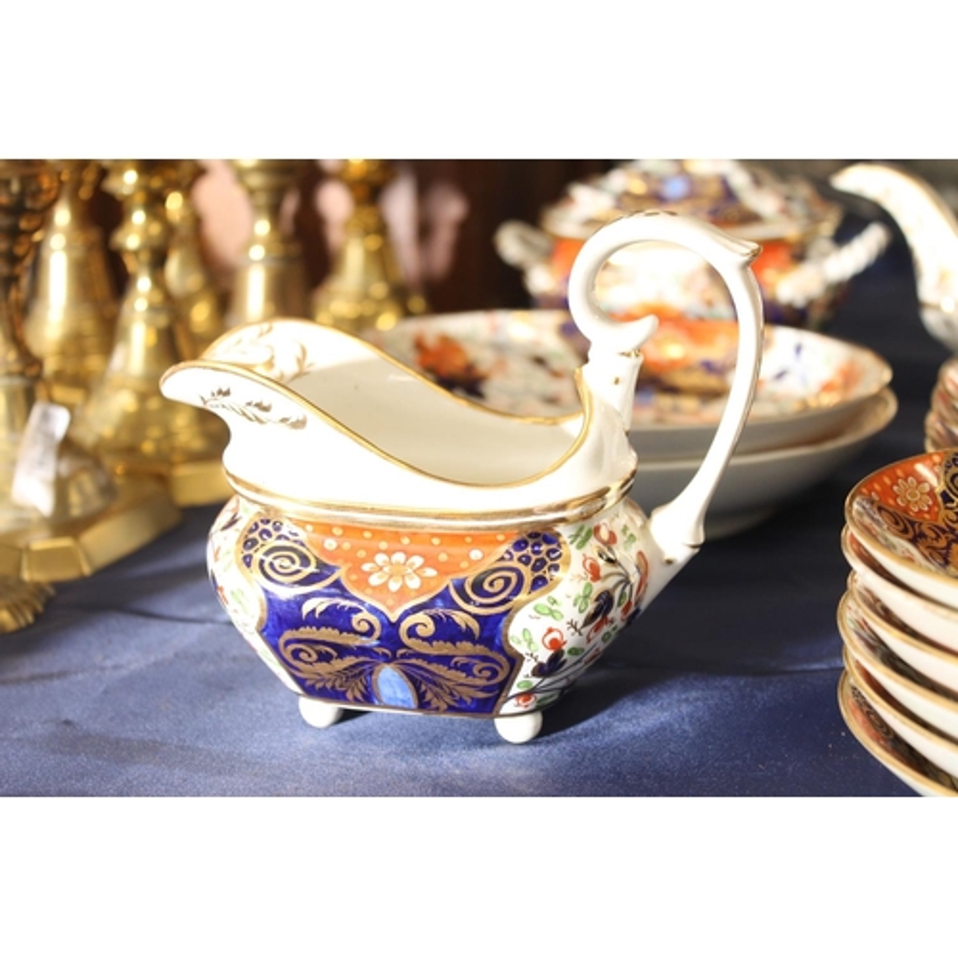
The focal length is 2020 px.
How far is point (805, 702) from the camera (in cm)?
58.4
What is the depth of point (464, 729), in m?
0.57
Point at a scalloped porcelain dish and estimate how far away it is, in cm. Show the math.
Pixel: (663, 380)
Endpoints: (364, 334), (874, 395)
Size in pixels = √((874 − 364)² + (395 − 334)²) = 514 px
Physical size ≈ 19.0 cm
Distance from the camera = focal length × physical size / size in pixels = 2020 × 19.0 / 514 = 74.7 cm
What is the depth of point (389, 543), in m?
0.54
